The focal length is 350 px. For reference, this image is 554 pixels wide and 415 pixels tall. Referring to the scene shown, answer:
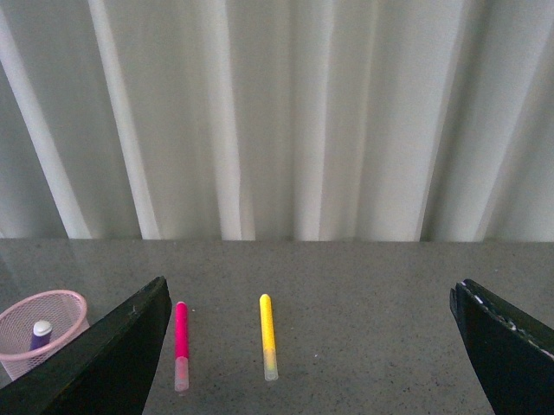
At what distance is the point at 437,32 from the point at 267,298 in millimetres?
455

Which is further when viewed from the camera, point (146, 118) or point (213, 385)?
point (146, 118)

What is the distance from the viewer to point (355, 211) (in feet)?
2.23

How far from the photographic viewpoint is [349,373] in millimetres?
408

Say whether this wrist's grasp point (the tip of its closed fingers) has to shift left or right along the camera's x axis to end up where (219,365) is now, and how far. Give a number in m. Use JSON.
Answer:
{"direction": "left", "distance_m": 0.079}

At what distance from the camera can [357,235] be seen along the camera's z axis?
0.71m

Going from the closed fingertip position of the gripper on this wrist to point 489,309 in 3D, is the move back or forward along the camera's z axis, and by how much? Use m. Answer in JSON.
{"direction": "back", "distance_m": 0.018}

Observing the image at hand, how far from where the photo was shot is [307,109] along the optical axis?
558 mm

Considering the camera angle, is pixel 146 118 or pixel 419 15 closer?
pixel 419 15

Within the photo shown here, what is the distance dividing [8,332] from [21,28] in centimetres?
40.9

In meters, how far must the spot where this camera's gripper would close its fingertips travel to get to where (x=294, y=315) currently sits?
0.41

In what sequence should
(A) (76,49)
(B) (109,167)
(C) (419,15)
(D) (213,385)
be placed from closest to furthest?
(D) (213,385) < (C) (419,15) < (A) (76,49) < (B) (109,167)

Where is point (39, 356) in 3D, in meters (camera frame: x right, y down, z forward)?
(-0.231, 0.141, 0.332)

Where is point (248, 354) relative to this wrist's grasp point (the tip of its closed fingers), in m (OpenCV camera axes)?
(-0.045, 0.157, 0.333)

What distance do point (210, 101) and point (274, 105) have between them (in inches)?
4.15

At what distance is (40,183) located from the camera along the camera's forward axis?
2.106 feet

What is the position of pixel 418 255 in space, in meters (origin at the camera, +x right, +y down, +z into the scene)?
(0.255, 0.079, 0.620)

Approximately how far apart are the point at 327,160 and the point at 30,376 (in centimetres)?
54.9

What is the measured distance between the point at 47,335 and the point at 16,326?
36mm

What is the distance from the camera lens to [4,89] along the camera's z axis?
54.5cm

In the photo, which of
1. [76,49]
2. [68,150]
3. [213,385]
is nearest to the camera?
[213,385]

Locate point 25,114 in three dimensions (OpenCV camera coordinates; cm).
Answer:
(-39.1, -15.1, 52.9)

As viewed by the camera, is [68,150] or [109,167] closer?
[68,150]

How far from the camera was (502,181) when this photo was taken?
60.4 centimetres

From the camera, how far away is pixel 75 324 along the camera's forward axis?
0.35m

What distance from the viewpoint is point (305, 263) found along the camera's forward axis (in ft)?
1.98

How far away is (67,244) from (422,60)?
0.70 metres
